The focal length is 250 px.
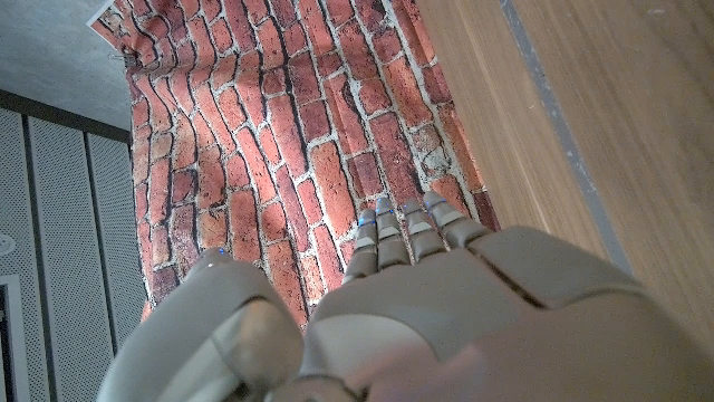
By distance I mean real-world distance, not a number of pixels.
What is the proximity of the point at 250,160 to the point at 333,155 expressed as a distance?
249 mm

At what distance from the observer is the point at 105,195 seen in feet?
3.959

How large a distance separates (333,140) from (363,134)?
6.5 cm

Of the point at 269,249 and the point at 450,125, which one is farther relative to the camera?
the point at 269,249

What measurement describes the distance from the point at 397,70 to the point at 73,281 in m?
1.421

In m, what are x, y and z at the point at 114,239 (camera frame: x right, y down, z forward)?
(-1.124, 0.139, 1.176)

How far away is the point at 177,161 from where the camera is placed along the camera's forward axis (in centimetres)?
68.0

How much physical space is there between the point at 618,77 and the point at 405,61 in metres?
0.455

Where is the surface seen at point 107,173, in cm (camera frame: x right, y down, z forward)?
(-122.7, -15.7, 124.9)

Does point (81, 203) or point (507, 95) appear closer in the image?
point (507, 95)

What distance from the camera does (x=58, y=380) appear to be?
0.889m

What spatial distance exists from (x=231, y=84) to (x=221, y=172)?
0.207 metres

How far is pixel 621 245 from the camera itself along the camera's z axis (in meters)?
0.206

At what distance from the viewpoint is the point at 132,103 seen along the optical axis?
0.795 m

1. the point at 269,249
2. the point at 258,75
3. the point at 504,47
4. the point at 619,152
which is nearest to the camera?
the point at 619,152

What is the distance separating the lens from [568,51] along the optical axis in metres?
0.196

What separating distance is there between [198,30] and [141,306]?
1154mm

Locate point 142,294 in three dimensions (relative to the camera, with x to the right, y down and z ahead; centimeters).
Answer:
(-101.5, 38.6, 120.4)

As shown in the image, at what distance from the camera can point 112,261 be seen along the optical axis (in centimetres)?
113.9

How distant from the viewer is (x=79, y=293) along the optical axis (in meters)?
1.008

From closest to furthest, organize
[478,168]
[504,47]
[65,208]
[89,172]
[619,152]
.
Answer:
1. [619,152]
2. [504,47]
3. [478,168]
4. [65,208]
5. [89,172]

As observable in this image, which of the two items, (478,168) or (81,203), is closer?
(478,168)

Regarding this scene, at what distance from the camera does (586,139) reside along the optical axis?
0.207 metres
